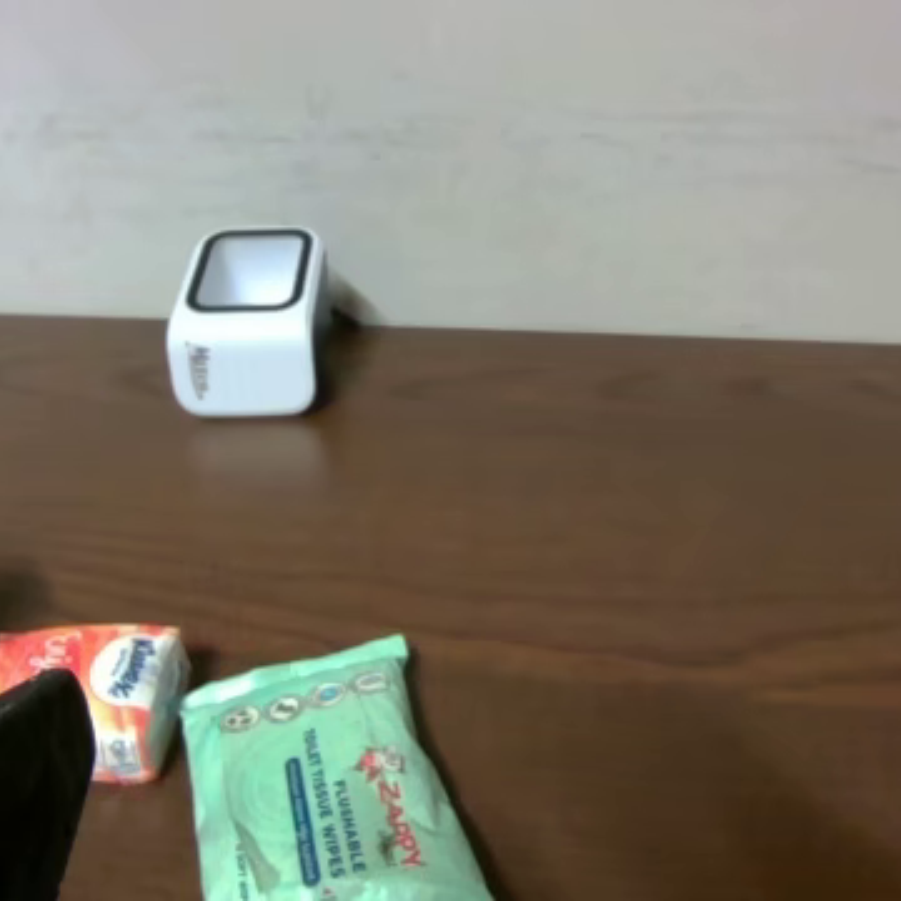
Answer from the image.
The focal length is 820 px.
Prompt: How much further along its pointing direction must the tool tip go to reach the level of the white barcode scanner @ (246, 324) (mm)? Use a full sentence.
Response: In the gripper's forward direction, the gap from the tips to the white barcode scanner @ (246, 324) measures 391 mm.

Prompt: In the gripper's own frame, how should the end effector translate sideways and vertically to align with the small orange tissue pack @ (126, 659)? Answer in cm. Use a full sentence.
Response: The alignment correction needed for the small orange tissue pack @ (126, 659) in the gripper's own frame is 13.1 cm left and 11.7 cm down.

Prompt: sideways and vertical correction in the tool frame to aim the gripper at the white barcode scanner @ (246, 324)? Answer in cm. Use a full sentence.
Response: Aligning the claw with the white barcode scanner @ (246, 324) in the gripper's own frame takes 14.8 cm left and 6.1 cm down.

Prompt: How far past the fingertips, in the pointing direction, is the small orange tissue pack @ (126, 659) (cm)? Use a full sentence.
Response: Projected onto the approach axis, the distance from the fingertips to the small orange tissue pack @ (126, 659) comes to 15.7 cm.

